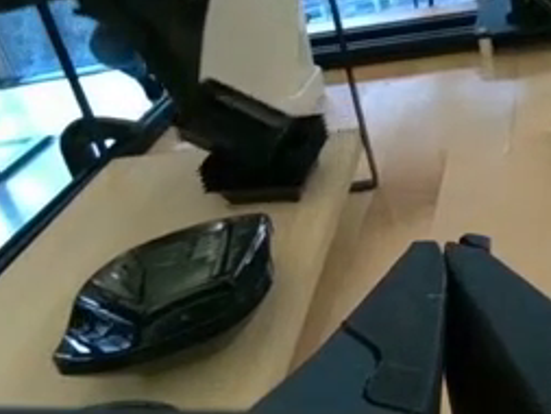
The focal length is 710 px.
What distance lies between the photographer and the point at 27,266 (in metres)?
0.48

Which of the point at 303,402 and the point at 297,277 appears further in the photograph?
the point at 297,277

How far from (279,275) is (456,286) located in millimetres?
284

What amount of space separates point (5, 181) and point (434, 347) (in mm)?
3276

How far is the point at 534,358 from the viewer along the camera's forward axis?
2.60 inches

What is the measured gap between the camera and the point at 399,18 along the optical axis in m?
0.77

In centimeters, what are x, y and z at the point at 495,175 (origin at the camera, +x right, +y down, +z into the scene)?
(15.5, -2.2, 48.1)

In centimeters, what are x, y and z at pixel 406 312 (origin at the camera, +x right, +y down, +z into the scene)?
(1.5, 1.2, 7.8)

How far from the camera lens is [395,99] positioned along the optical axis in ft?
2.11

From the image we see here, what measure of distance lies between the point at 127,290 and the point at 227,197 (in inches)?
5.02

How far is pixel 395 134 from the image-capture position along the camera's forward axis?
0.58 m

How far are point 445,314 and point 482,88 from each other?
1.870ft

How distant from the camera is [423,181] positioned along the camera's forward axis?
1.639 feet

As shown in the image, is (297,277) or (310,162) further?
(310,162)

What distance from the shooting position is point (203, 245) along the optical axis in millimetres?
346

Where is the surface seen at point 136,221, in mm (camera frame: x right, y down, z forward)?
(-89, 8, 486)

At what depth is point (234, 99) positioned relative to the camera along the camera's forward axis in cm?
42.4

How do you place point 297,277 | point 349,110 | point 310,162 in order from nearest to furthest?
point 297,277, point 310,162, point 349,110

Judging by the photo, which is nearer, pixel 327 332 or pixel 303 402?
pixel 303 402

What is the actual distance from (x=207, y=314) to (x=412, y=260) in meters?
0.22

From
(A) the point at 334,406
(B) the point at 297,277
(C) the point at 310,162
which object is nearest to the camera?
(A) the point at 334,406

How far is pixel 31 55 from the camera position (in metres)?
3.77

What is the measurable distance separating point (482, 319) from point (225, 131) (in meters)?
0.36
